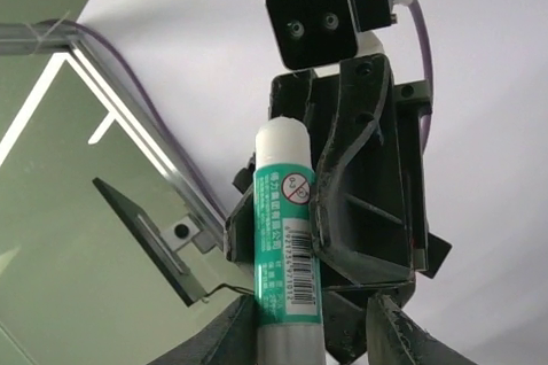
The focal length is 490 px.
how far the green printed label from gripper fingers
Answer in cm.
2
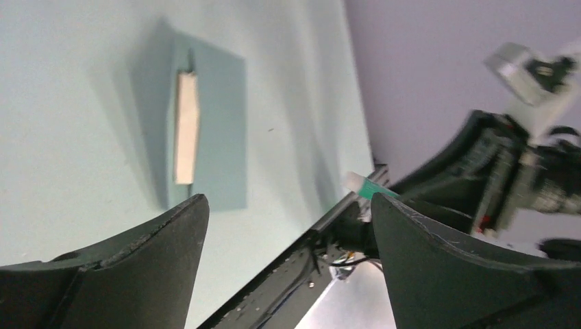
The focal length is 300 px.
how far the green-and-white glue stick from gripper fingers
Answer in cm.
16
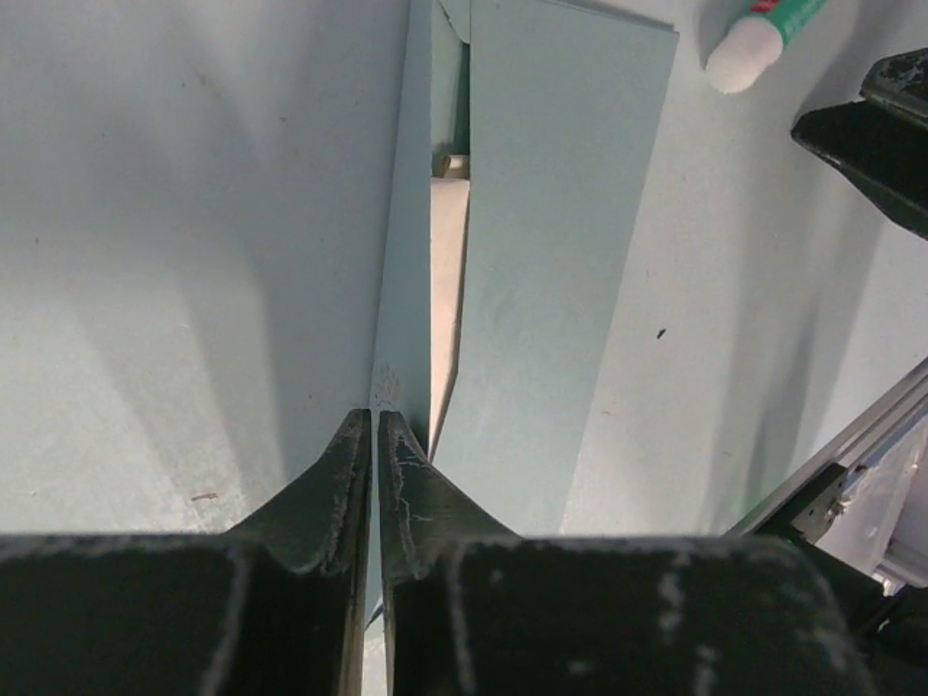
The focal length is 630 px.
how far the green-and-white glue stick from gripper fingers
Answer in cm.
19
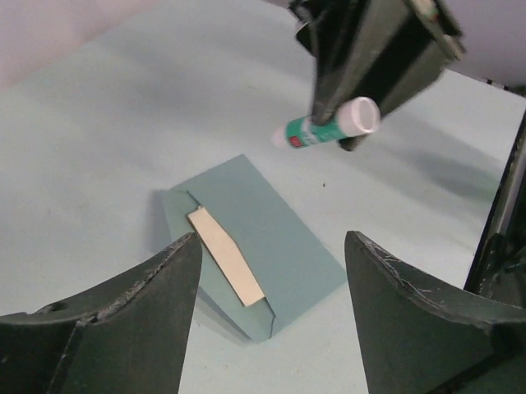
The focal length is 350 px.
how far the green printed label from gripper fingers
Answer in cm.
9
